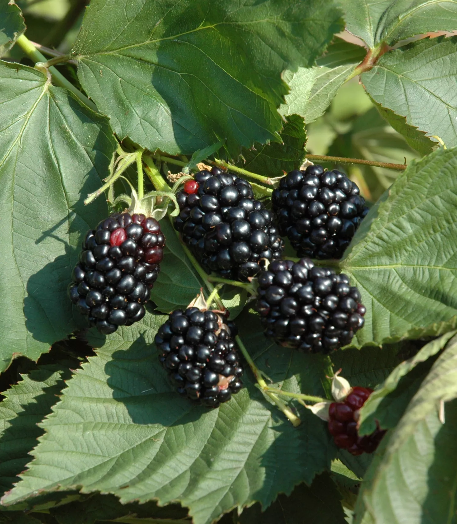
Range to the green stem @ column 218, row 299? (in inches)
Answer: around 7.4 in
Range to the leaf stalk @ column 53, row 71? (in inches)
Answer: around 8.3 in
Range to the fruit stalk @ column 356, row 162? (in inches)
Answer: around 8.7 in
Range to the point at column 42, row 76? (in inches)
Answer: around 8.0 in
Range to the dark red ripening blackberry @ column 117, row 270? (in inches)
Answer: around 6.9 in
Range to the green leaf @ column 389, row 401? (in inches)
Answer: around 6.7 in
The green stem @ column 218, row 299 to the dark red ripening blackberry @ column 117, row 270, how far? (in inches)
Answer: around 1.0 in
